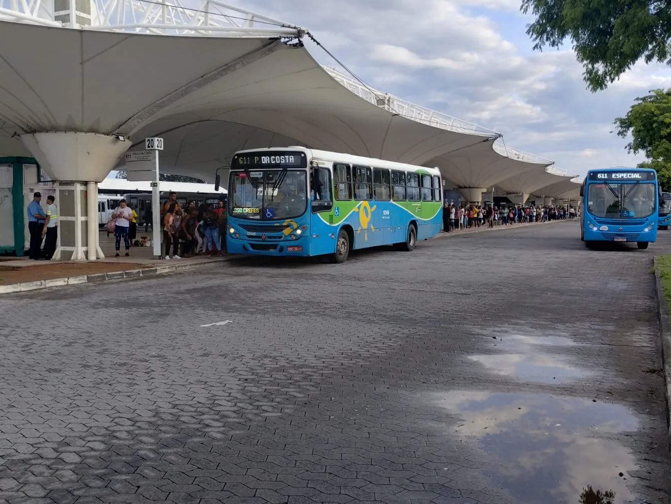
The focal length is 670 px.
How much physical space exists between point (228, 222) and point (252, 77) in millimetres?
5337

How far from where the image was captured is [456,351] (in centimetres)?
731

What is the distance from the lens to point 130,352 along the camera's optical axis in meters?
7.21

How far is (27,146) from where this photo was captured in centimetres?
1881

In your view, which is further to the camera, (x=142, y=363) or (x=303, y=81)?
(x=303, y=81)

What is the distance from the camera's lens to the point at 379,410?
520cm

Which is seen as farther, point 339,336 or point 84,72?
point 84,72

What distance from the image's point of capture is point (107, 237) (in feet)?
107

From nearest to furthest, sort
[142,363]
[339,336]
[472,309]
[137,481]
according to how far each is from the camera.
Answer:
[137,481] < [142,363] < [339,336] < [472,309]

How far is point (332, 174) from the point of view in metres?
17.6

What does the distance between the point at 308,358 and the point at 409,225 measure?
1685cm

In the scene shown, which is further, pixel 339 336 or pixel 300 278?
pixel 300 278

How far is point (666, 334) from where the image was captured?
7.59 m

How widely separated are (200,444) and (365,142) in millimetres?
31752

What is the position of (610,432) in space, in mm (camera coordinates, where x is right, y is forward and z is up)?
(1971, 4758, -1292)

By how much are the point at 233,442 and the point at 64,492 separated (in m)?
1.11

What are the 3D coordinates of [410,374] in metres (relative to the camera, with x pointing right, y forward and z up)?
(0.70, 6.28, -1.16)

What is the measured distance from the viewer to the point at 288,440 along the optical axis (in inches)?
178

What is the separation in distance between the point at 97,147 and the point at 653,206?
18046 millimetres

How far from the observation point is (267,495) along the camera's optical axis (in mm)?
3678

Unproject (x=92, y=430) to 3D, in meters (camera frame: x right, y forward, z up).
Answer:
(-1.69, 4.74, -1.24)

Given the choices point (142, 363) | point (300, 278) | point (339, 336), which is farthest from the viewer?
point (300, 278)

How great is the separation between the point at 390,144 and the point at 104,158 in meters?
20.1
